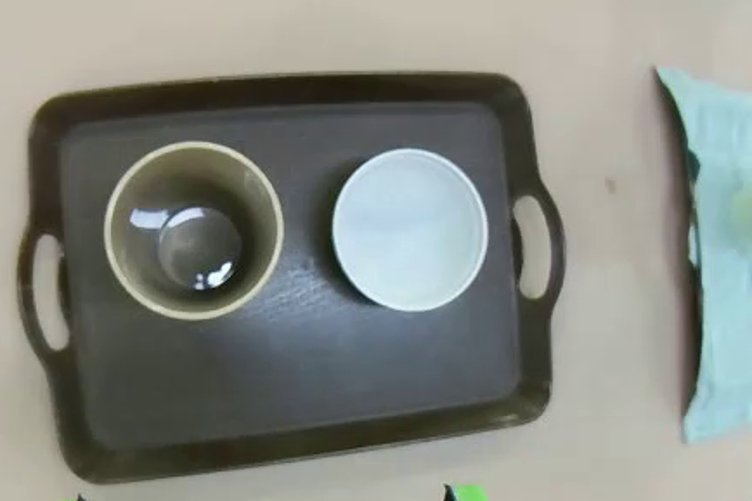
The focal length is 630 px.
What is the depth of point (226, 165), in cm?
32.1
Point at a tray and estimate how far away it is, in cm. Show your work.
Pixel: (314, 370)
Endpoints: (268, 77), (312, 454)
Apparent size = √((312 − 268)² + (454 − 77)²) = 380 px
Actual size ≈ 28.6 cm
Depth = focal length × actual size / apparent size = 630 × 28.6 / 380 = 47.4 cm
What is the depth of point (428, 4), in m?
0.480
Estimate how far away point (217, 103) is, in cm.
45.1
